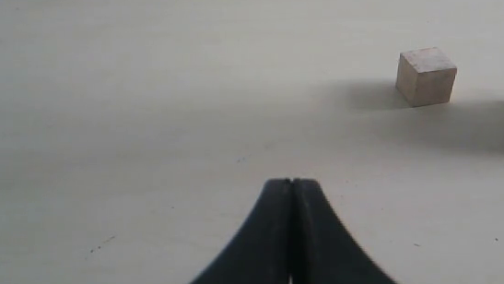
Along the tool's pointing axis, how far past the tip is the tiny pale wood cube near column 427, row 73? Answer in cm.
~29.5 centimeters.

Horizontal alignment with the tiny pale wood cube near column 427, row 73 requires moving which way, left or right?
Right.

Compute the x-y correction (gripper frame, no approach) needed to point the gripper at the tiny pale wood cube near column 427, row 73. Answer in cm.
12.2 centimeters to the right; 5.8 centimeters down.

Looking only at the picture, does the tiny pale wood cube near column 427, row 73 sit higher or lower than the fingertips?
Higher.

